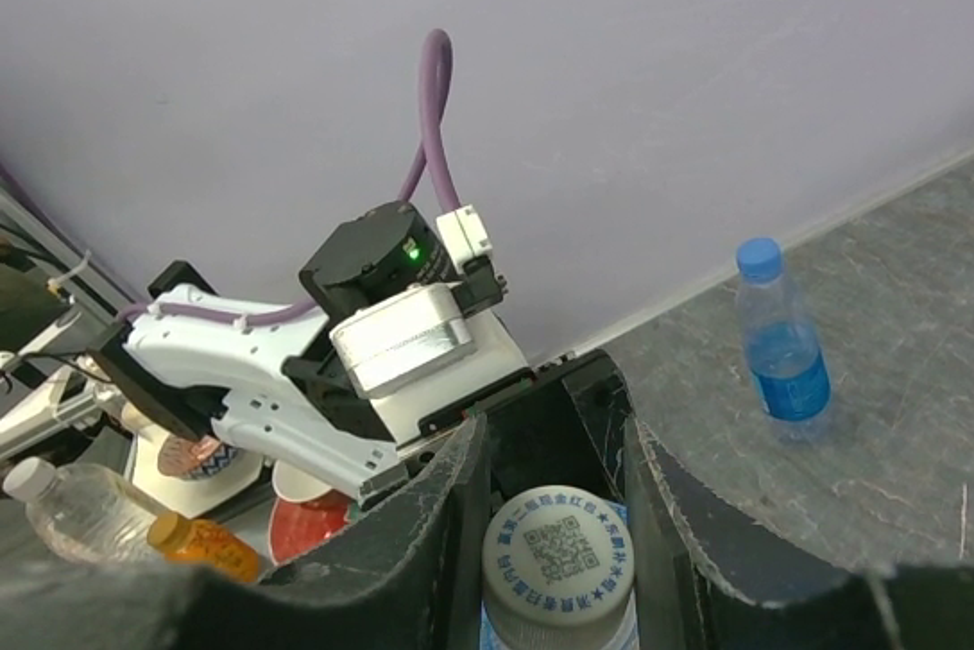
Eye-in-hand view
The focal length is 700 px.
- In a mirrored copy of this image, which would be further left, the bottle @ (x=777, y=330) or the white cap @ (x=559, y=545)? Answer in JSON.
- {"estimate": "the bottle"}
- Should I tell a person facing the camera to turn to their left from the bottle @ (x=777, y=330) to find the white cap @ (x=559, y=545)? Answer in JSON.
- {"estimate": "no"}
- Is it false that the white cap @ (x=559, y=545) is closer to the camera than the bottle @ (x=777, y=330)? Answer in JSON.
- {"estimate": "no"}
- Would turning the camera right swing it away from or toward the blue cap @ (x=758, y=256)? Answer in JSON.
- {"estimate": "toward"}
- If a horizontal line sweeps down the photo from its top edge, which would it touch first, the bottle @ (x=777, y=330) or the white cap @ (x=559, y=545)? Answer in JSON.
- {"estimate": "the bottle"}
